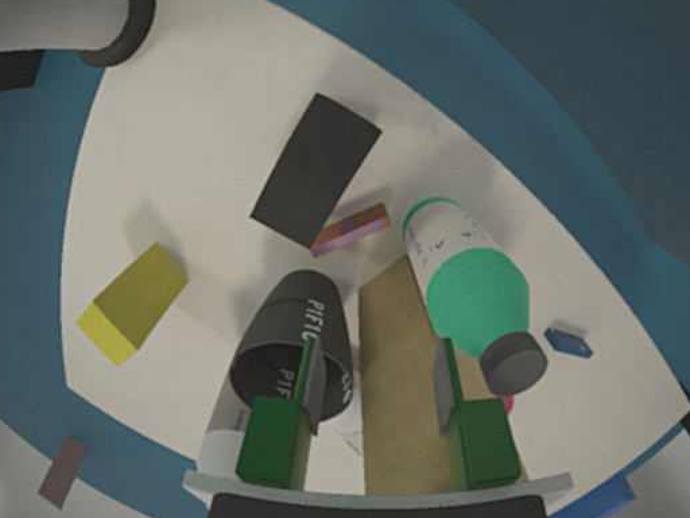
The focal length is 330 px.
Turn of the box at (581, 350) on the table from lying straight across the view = 19°
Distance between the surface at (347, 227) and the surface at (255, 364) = 13.4 cm
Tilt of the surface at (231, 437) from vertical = 0°
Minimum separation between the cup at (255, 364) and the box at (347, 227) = 2.4 cm
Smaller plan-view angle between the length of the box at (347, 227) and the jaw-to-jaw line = 23°
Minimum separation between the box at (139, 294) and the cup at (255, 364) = 7.9 cm
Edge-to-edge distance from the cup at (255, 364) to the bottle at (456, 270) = 6.2 cm
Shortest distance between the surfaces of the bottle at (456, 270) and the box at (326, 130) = 6.3 cm
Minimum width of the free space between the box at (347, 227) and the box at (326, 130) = 1.3 cm
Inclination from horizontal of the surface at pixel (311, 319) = 86°
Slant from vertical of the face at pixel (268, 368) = 5°
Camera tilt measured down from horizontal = 63°
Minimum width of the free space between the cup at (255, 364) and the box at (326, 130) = 4.5 cm
